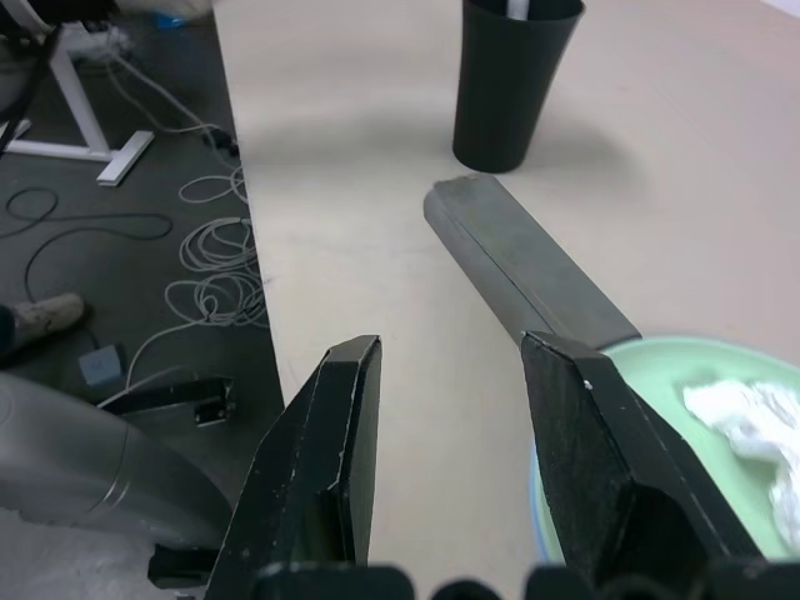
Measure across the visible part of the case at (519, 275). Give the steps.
Real size ≈ 5.1 cm
Edges: (489, 304), (556, 242)
Apparent size = √((556 − 489)² + (304 − 242)²) = 91 px
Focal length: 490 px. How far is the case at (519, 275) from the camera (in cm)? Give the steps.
Depth = focal length × real size / apparent size = 490 × 5.1 / 91 = 27.5 cm
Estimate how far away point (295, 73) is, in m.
0.417
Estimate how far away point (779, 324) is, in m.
0.277
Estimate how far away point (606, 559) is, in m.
0.065
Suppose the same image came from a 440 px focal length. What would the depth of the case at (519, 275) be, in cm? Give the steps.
Depth = focal length × real size / apparent size = 440 × 5.1 / 91 = 24.7 cm
